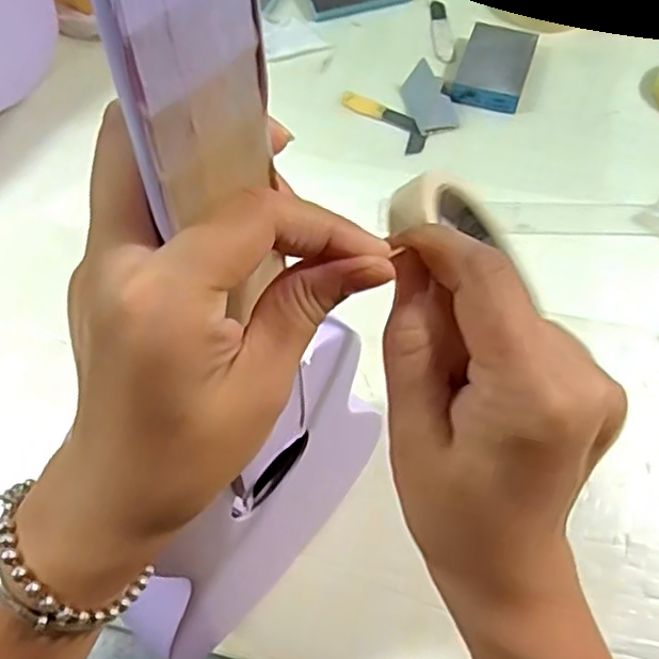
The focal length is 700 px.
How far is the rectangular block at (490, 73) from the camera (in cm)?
73.8
